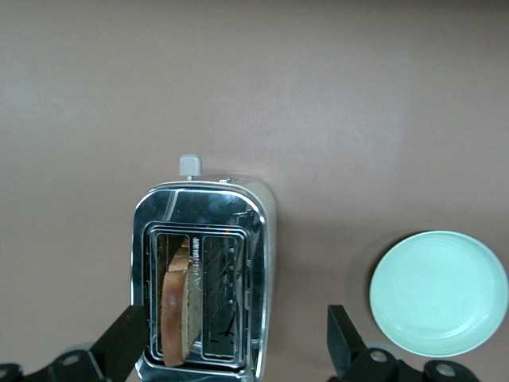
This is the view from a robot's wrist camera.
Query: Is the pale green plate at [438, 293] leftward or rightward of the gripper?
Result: right
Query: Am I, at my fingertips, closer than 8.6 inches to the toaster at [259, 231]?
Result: yes
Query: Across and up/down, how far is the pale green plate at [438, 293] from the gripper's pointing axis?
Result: 11.6 inches right, 4.7 inches down
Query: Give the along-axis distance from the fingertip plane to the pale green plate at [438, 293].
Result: 12.1 inches
